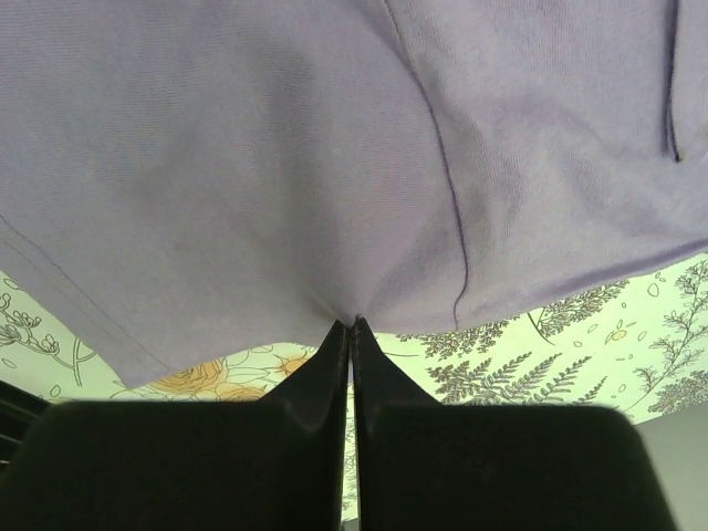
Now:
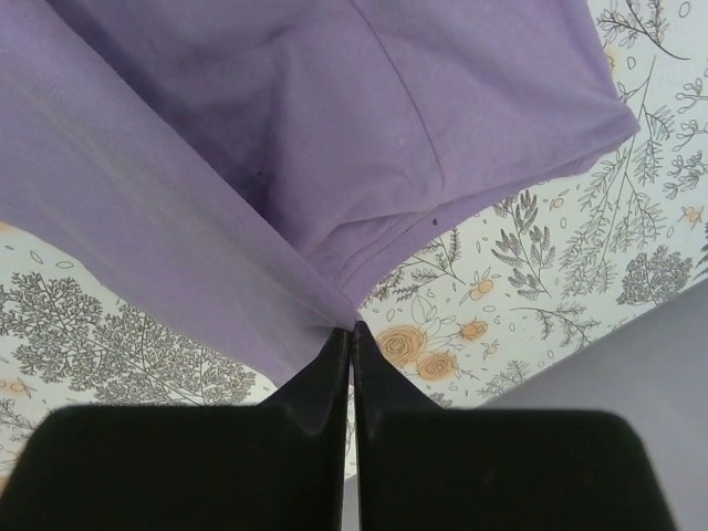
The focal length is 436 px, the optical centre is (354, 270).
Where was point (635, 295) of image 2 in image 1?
out of view
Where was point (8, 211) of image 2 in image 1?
out of view
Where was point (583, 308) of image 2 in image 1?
out of view
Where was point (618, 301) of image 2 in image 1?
out of view
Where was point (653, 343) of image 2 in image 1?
out of view
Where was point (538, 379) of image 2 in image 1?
out of view
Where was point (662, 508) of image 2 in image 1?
on the gripper
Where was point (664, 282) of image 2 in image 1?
out of view
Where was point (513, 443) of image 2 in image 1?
on the gripper
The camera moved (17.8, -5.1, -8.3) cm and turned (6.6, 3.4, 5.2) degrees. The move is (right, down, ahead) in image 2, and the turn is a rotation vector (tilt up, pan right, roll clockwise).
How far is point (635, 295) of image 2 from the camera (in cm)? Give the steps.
Same point in image 1: out of view, so can't triangulate
Depth ≈ 32.5 cm
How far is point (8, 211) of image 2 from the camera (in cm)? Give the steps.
Same point in image 1: out of view, so can't triangulate
Depth ≈ 18.2 cm
